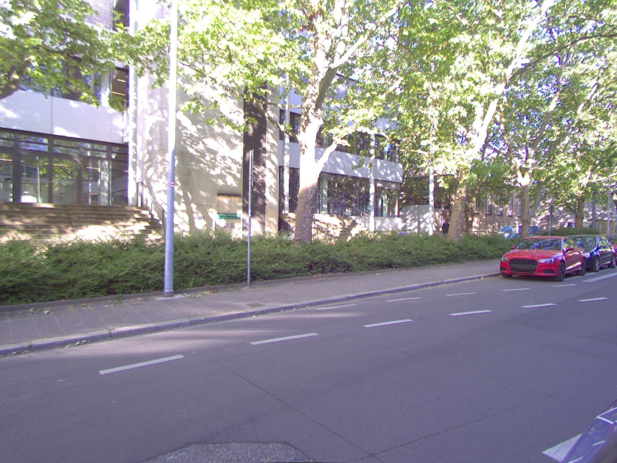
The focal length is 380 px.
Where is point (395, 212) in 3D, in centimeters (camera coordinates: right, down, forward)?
(814, -169, 3601)

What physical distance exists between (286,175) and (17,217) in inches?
492

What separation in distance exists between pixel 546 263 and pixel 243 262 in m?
9.40

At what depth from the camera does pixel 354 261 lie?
12529 mm

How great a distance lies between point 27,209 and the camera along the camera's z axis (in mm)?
13315

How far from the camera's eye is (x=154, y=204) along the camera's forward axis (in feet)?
53.9

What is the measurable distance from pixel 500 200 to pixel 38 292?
164ft

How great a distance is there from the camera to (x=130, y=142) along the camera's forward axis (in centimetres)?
1606

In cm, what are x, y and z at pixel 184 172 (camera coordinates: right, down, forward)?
(-543, -249, 1657)

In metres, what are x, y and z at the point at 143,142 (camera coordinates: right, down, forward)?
(-7.29, -3.79, 16.74)

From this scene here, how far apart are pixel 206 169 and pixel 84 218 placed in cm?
538

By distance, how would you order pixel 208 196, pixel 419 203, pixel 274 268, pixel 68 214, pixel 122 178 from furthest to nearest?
1. pixel 419 203
2. pixel 122 178
3. pixel 208 196
4. pixel 68 214
5. pixel 274 268

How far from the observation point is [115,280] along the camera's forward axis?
7.69 meters

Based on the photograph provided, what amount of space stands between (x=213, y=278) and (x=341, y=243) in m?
6.26

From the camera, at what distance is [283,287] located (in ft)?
30.3

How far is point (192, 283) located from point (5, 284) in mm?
3343

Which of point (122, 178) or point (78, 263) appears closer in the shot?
point (78, 263)

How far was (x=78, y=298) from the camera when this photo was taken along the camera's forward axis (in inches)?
277

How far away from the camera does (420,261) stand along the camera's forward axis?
14.2 metres

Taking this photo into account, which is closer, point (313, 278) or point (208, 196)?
point (313, 278)

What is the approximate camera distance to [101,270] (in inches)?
298

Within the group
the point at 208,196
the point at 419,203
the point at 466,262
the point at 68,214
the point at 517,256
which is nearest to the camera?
the point at 517,256

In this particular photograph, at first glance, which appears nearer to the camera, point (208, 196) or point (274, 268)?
point (274, 268)
